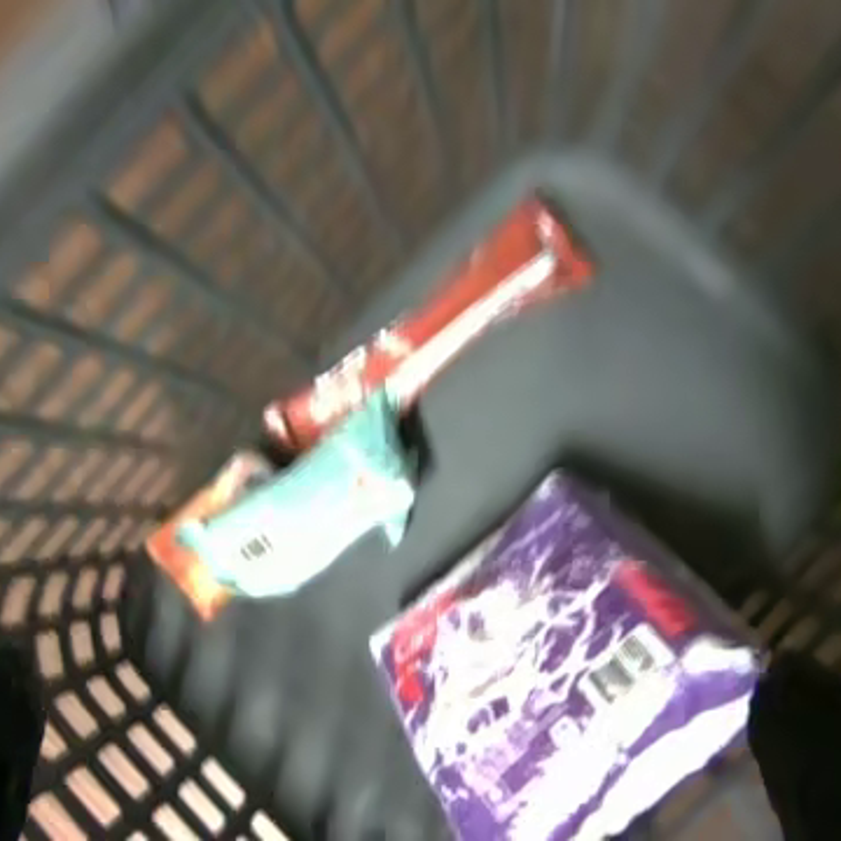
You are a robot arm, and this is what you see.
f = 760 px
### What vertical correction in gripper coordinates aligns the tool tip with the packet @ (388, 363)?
0.06 m down

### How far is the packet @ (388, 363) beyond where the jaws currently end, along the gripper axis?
0.27 m

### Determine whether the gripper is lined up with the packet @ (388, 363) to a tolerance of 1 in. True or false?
false

